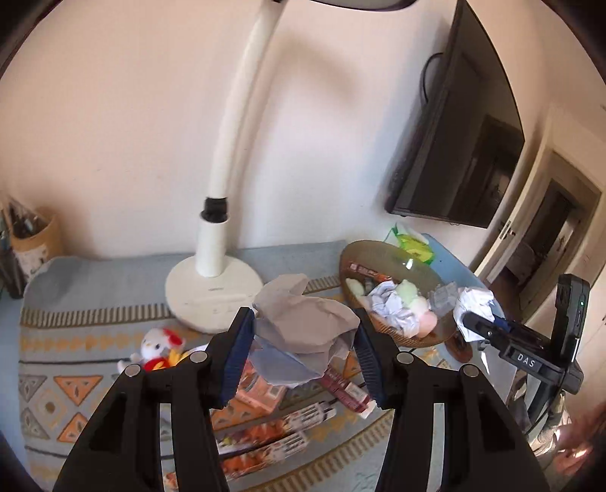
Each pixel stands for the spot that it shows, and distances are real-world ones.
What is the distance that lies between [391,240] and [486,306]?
1.552ft

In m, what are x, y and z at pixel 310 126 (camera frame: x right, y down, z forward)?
(0.017, -0.214, 0.355)

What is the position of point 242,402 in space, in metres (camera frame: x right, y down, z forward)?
(-0.068, 0.177, 0.229)

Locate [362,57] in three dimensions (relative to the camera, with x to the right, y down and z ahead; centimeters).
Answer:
(11.0, -34.6, 29.4)

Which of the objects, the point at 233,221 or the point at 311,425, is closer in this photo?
the point at 311,425

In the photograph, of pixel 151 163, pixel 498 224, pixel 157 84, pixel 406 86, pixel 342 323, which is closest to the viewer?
pixel 342 323

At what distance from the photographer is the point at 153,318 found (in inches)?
10.76

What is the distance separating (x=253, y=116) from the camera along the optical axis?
0.994ft

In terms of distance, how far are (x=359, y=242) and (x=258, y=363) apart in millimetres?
401

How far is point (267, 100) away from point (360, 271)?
36.6 cm

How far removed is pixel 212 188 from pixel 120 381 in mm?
267

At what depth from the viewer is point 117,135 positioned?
216 millimetres

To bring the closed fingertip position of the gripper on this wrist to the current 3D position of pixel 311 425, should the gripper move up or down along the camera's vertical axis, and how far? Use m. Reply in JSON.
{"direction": "down", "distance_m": 0.170}

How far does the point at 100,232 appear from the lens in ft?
0.919

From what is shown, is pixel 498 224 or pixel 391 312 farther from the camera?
pixel 498 224

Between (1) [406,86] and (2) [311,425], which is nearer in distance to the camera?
(2) [311,425]

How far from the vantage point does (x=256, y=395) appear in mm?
226

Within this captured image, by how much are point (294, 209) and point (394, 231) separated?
1.156 feet

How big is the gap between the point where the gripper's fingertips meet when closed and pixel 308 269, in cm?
34.3

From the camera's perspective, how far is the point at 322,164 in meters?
0.416

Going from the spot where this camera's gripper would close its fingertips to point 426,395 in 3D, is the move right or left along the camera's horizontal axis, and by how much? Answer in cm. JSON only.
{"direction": "right", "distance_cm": 3.7}

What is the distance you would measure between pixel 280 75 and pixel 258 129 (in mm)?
95

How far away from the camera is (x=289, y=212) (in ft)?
1.495

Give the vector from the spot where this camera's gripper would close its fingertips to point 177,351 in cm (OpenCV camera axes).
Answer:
(-13.6, 7.4, 8.5)

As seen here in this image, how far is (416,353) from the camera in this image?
1.195 ft

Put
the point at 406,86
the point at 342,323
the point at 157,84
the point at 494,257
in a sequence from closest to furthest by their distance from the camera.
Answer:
the point at 342,323
the point at 157,84
the point at 406,86
the point at 494,257

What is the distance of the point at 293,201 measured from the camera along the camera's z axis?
0.444 m
